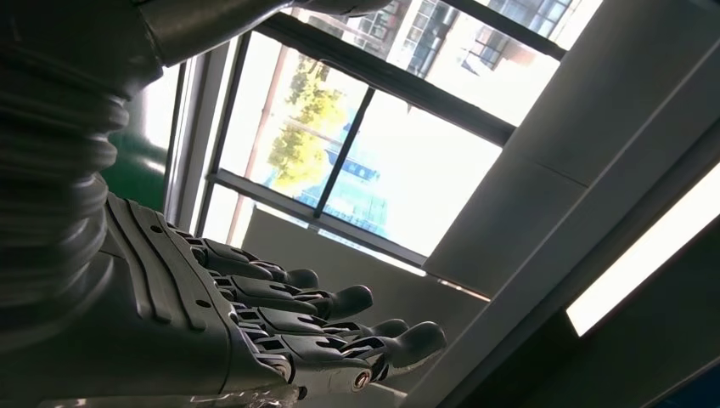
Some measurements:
camera depth of the ceiling light @ 645,255 (metres)	1.55
viewer distance to the surface at 534,314 (metres)	2.83
shallower of the surface at 407,180 and the surface at 701,138	surface at 701,138
